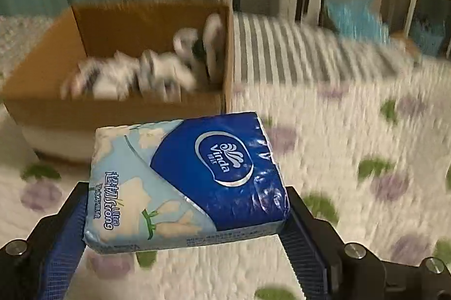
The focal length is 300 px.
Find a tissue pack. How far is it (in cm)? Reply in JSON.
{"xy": [190, 181], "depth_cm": 10.3}
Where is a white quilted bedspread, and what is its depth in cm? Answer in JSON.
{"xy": [413, 168], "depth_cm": 26.7}
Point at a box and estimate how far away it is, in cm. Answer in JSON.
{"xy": [57, 126], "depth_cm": 26.5}
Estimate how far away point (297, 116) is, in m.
0.358
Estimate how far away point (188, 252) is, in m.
0.250
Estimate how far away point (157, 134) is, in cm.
11.9
